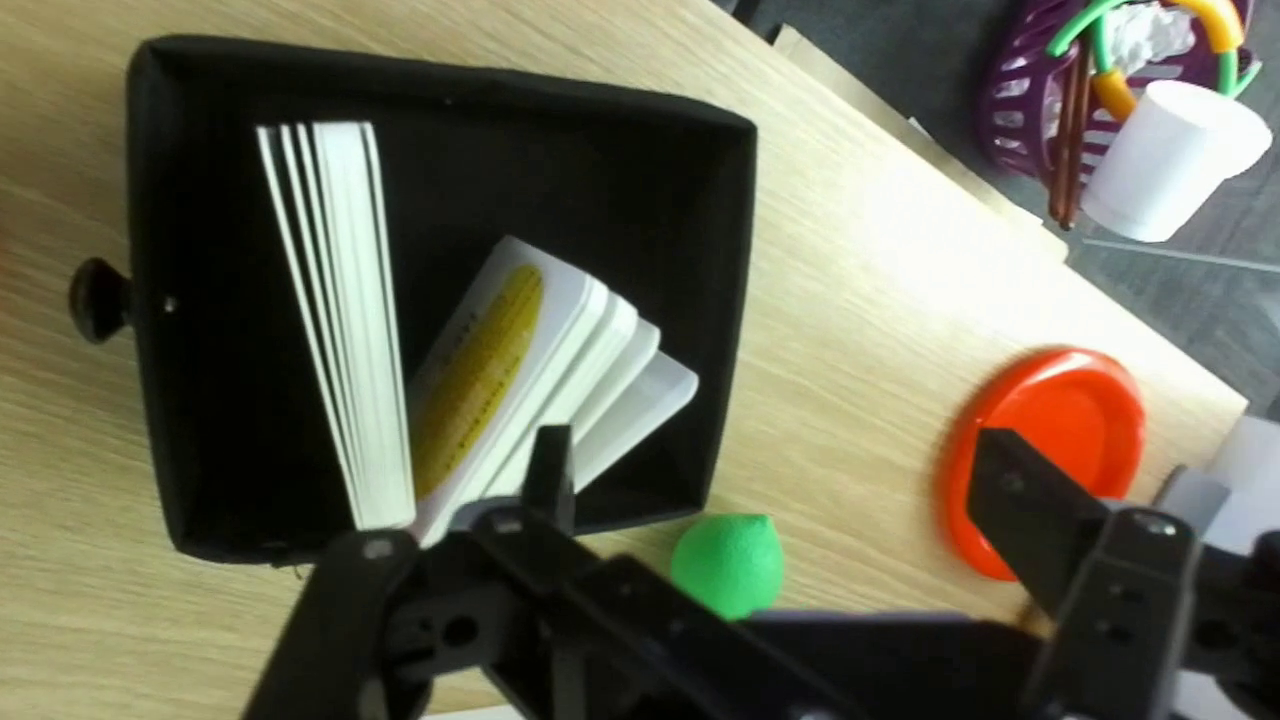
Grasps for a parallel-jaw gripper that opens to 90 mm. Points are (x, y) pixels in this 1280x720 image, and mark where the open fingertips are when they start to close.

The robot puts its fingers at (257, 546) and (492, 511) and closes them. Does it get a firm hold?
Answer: No

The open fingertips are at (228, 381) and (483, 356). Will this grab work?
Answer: Yes

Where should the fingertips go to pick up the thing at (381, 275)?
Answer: [[264, 323], [438, 303]]

